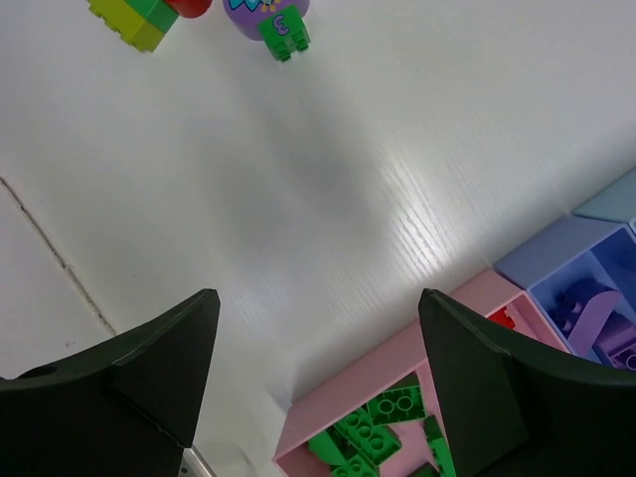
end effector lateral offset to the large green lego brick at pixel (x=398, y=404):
6.5cm right
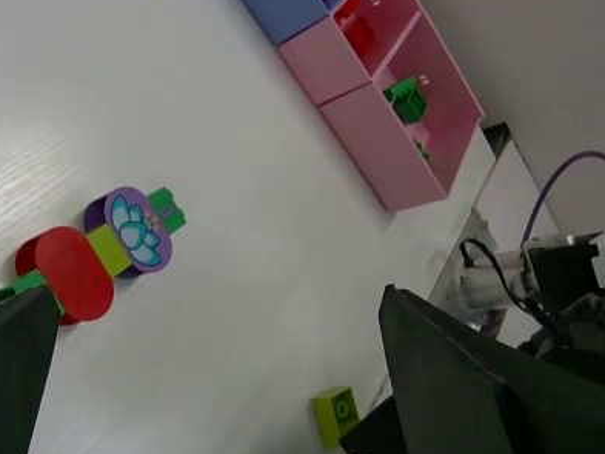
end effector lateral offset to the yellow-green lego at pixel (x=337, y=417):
9.0cm right
